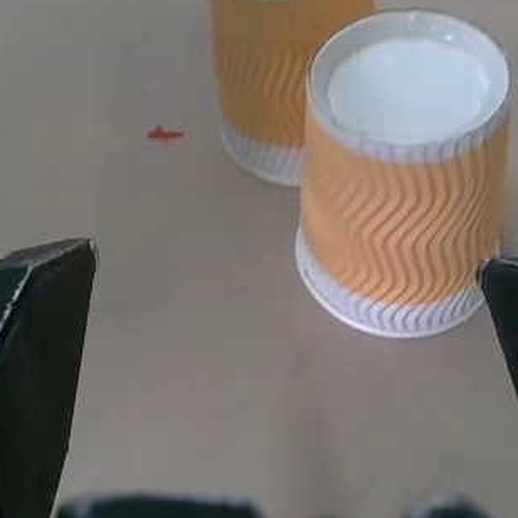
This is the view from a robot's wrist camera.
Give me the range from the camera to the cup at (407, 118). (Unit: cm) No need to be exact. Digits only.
18
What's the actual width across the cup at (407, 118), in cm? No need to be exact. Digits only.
6
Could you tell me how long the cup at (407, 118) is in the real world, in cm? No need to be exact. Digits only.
11
